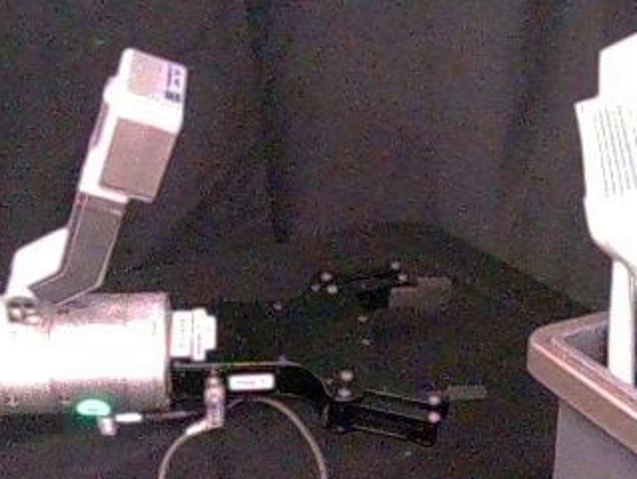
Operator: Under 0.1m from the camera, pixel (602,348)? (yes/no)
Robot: No
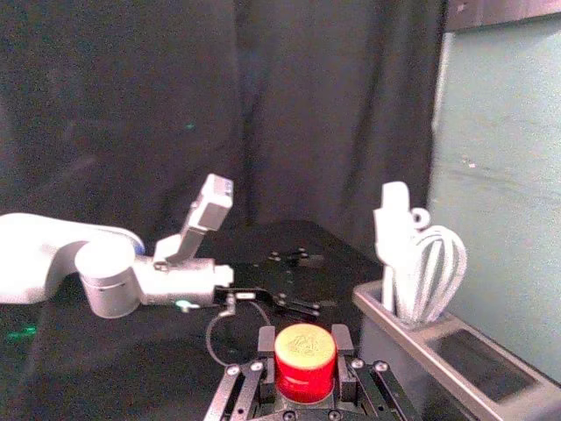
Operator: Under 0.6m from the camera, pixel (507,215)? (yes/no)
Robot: No
